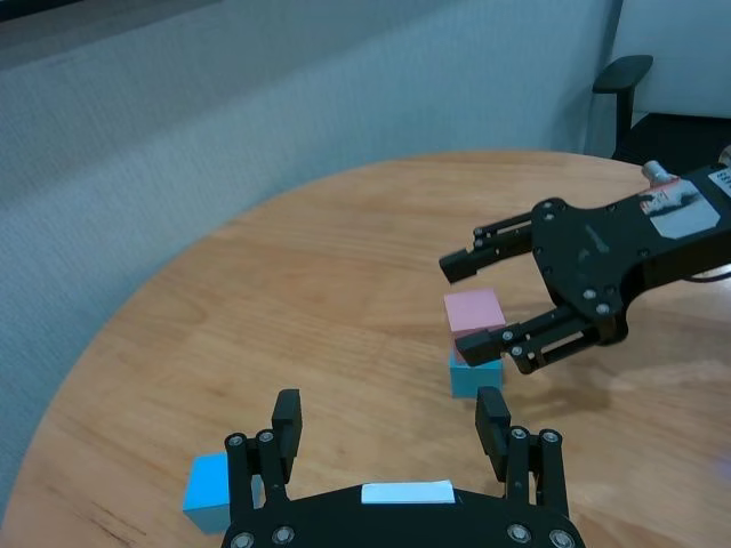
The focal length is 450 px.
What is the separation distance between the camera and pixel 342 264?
41.7 cm

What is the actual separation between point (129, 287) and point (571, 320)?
0.430 meters

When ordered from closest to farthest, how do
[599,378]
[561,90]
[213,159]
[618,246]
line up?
[618,246], [599,378], [213,159], [561,90]

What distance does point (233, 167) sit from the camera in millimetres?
513

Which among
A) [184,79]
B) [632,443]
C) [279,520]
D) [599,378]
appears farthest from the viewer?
[184,79]

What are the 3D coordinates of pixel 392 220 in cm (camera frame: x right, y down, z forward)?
(3.3, -5.9, 45.7)

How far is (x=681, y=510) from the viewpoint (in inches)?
8.33

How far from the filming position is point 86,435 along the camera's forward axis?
0.321 metres

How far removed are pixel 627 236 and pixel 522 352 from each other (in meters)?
0.077

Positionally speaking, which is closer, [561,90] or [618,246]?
[618,246]

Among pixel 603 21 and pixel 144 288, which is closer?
pixel 144 288

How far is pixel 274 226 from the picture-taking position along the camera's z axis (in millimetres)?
496

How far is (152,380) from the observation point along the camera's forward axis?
0.351 m

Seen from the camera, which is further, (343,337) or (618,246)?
(343,337)

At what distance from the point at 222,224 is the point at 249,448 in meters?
0.421

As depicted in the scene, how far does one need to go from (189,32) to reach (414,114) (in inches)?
14.95

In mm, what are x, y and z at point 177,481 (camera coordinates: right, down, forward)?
(-114, 126, 277)

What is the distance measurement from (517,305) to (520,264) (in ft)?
0.159

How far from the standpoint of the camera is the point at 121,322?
0.417 m

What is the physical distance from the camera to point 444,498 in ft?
0.366

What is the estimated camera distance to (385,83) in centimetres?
64.5

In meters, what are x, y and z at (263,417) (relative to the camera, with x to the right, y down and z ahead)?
(-0.066, 0.094, 0.302)

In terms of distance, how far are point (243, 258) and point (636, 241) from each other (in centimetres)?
35.2
